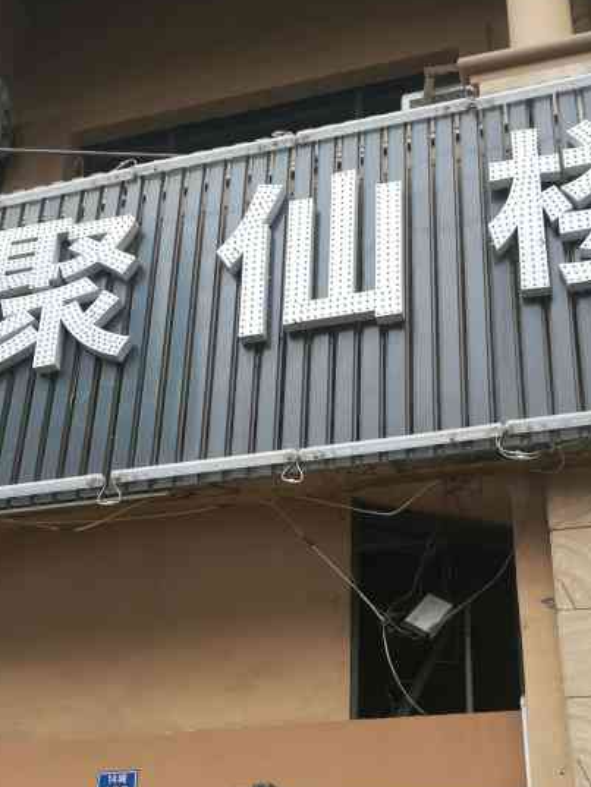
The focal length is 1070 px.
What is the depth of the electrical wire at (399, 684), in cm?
369.8
